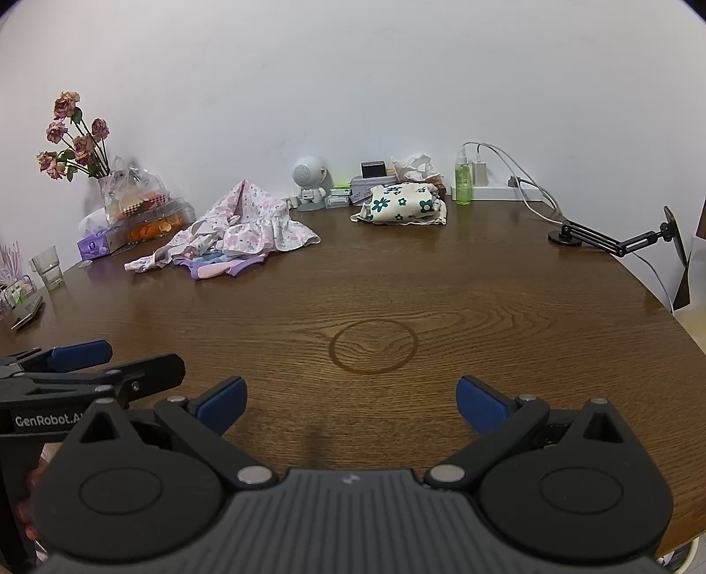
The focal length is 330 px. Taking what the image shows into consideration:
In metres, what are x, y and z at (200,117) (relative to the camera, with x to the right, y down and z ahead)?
(-0.441, -0.512, 0.752)

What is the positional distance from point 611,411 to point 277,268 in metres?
0.443

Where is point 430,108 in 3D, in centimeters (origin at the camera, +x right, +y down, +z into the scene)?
(17.0, -43.6, 65.3)

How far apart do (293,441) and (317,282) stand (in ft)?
0.775

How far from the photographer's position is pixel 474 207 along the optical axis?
628 mm

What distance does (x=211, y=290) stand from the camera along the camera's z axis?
43.2 centimetres

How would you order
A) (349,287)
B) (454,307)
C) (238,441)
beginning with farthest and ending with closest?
(349,287) → (454,307) → (238,441)

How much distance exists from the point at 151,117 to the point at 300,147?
53.0cm

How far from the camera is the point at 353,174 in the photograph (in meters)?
0.775

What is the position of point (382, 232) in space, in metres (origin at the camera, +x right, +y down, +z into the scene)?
(0.044, -0.111, 0.544)

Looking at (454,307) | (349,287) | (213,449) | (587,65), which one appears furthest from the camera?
(587,65)

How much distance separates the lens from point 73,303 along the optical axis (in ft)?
1.596

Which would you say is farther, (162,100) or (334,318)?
(162,100)

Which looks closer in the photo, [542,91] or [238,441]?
[238,441]

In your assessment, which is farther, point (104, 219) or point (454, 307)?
point (104, 219)

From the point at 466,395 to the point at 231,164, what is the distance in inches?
35.04

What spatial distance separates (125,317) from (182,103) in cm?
70.2

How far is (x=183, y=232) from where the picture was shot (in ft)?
2.042

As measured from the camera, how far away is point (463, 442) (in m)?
0.184

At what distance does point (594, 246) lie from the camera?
1.330ft

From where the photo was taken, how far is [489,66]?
0.564 m

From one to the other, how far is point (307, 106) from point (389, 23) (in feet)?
0.954

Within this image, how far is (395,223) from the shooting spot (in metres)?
0.576
